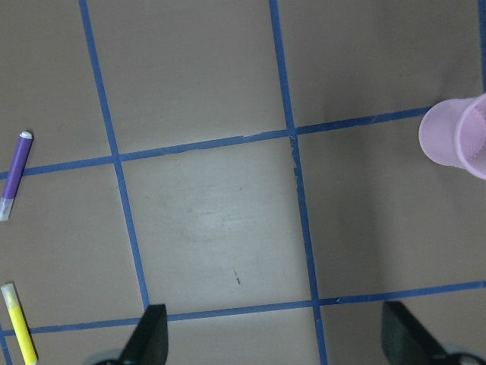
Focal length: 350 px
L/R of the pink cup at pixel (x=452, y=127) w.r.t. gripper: Right
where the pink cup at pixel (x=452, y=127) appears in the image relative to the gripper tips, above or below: Above
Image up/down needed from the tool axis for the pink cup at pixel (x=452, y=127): Up
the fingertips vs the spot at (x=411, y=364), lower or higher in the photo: Higher
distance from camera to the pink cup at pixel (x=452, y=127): 14 inches
